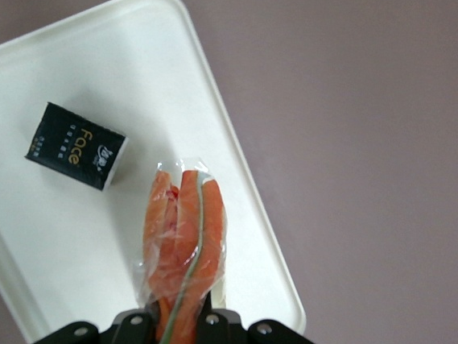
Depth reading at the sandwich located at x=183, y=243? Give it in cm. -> 14 cm
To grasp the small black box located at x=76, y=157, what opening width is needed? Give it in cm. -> 5 cm
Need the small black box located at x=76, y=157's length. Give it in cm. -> 7 cm
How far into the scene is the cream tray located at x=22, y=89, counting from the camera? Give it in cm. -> 29 cm
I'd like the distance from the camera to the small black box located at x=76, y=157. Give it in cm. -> 27 cm
